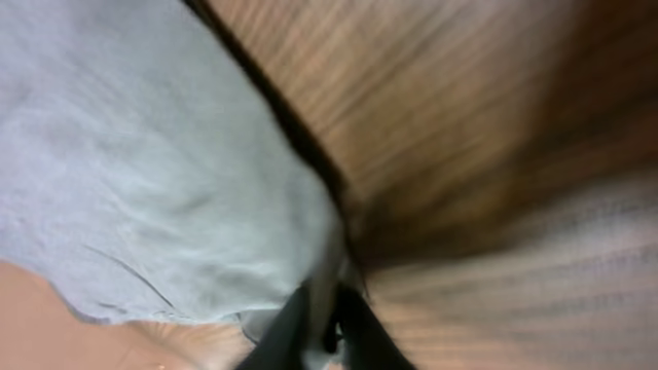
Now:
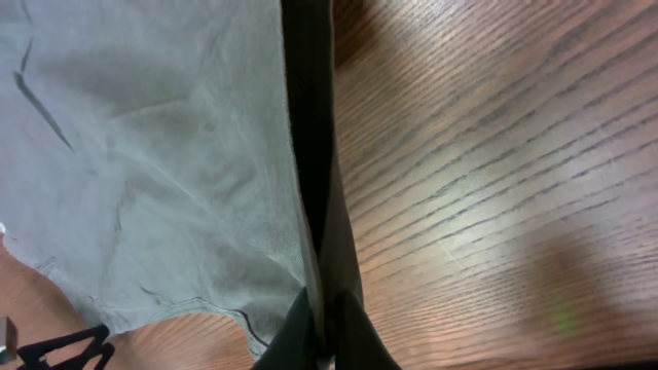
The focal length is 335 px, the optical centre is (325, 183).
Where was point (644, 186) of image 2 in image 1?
out of view
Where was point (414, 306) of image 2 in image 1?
out of view
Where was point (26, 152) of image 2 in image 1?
out of view
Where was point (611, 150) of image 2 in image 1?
out of view
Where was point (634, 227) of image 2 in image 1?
out of view
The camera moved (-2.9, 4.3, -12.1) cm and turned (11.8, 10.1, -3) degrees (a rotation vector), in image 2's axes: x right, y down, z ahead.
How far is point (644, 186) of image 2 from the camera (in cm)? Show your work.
Match in image 1: out of view, so can't triangulate
Depth ≈ 15.7 cm
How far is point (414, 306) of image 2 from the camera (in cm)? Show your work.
Match in image 1: out of view, so can't triangulate
Depth ≈ 24.3 cm
